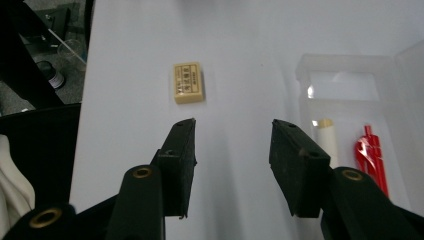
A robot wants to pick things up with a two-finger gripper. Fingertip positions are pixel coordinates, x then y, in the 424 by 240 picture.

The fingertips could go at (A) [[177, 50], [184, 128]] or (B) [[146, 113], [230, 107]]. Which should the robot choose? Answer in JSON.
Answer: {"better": "A", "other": "slips"}

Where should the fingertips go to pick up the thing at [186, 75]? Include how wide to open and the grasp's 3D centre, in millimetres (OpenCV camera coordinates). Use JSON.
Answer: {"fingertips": [[162, 87], [214, 82]], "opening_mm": 46, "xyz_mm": [-20, -30, 188]}

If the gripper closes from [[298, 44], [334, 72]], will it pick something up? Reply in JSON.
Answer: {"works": false, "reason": "slips"}

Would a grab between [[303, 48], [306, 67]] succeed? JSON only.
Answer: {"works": false, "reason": "slips"}

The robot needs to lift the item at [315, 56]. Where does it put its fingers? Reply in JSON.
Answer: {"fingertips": [[318, 47], [321, 70]]}

